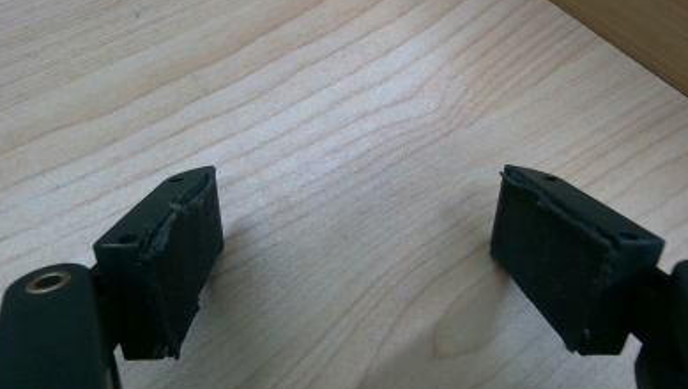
In the comparison between the spot at pixel (237, 336) and the spot at pixel (122, 114), the closer to the camera is the spot at pixel (237, 336).
From where the picture was taken, the spot at pixel (428, 75) is about thirteen centimetres away.
From where the picture was taken, the spot at pixel (89, 128) is about twelve centimetres away.
The photo places the spot at pixel (69, 195) at a depth of eleven centimetres.
The z-distance from the camera to the spot at pixel (469, 69) is thirteen centimetres.
The spot at pixel (280, 160) sits eleven centimetres from the camera.
